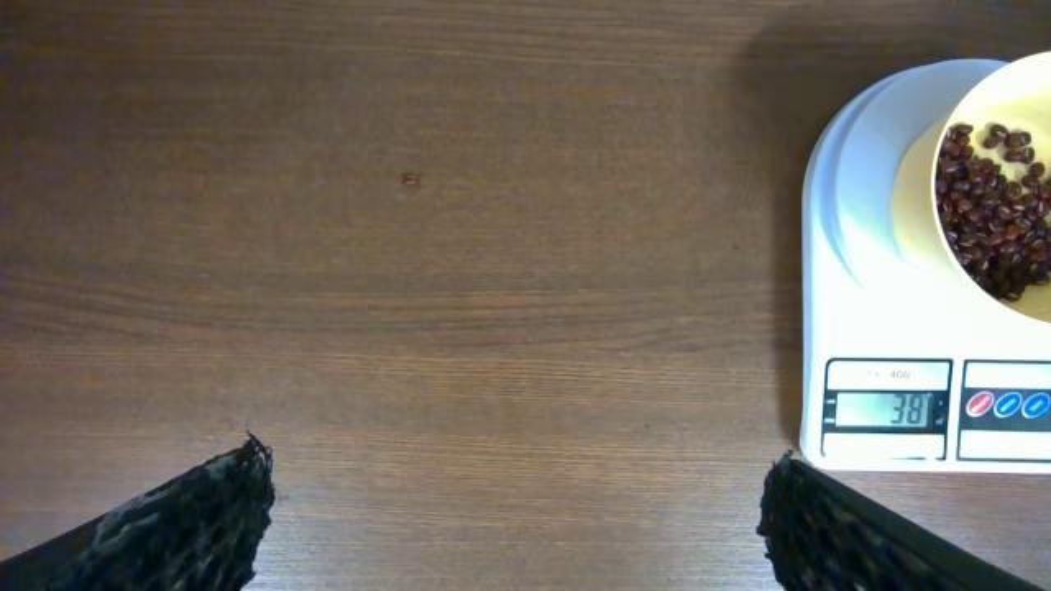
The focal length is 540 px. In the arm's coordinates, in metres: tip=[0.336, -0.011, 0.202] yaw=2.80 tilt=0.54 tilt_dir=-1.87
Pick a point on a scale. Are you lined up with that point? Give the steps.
Scale: pixel (925, 358)
Where the gripper would land: (532, 385)
Error right in the image ≈ 0.212 m
Error up in the image ≈ 0.019 m
Image right, in the arm's axes = (cos(yaw), sin(yaw)) = (cos(2.80), sin(2.80)) = (-0.942, 0.335)
Image up, in the arm's axes = (-sin(yaw), cos(yaw)) = (-0.335, -0.942)
Move = error right · image right + error up · image up = 0.212 · (-0.942, 0.335) + 0.019 · (-0.335, -0.942) = (-0.206, 0.053) m
Goal = tip + move = (0.336, -0.011) + (-0.206, 0.053) = (0.130, 0.042) m
Distance to move = √((-0.206)² + 0.053²) = 0.213 m
Lined up (within 0.02 m)? 0.213 ≥ 0.02, so no
